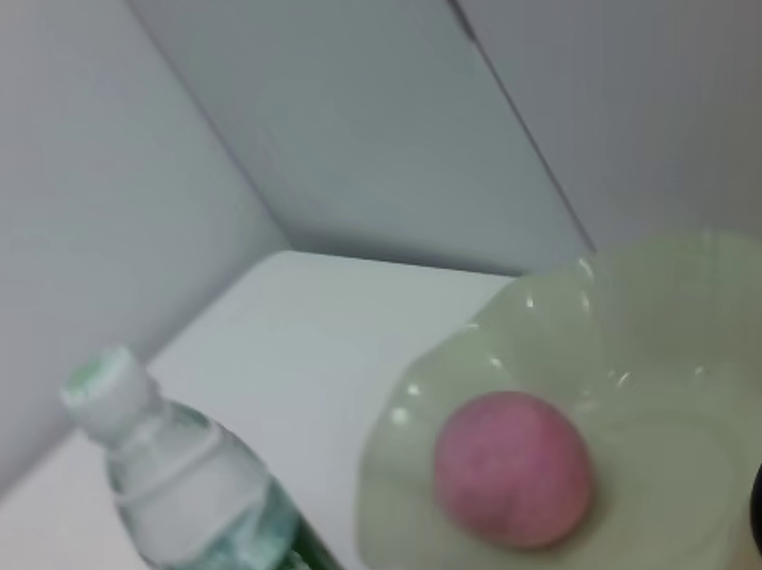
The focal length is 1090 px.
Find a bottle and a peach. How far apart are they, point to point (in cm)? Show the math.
Bottle: pixel (195, 516), depth: about 41.4 cm
Peach: pixel (517, 469), depth: about 44.3 cm
Gap across the image: about 12.7 cm
Depth gap = 44.3 - 41.4 = 2.9 cm
Distance = sqrt(gap across the image^2 + depth gap^2) = sqrt(12.7^2 + 2.9^2) = 13.0 cm
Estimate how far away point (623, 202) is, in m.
0.55
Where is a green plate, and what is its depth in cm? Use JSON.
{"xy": [753, 318], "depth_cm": 46.5}
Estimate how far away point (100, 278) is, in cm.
86.5
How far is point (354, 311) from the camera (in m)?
0.75
